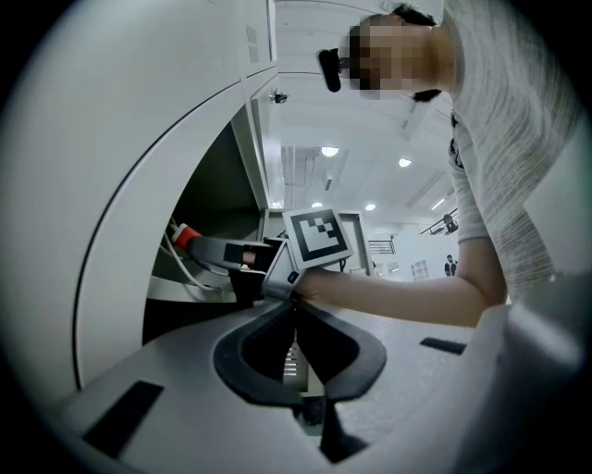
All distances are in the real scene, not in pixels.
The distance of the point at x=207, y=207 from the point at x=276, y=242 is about 34 cm.
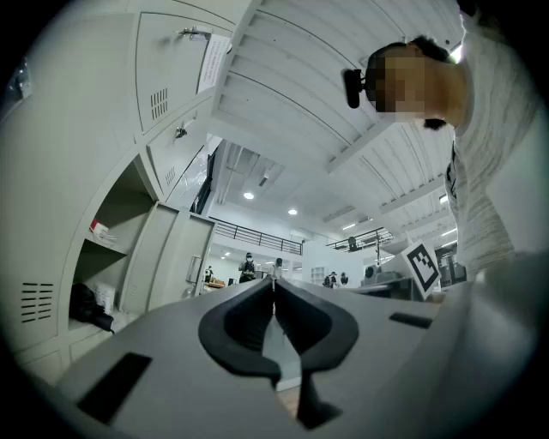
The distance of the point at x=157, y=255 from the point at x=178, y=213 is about 17 cm.
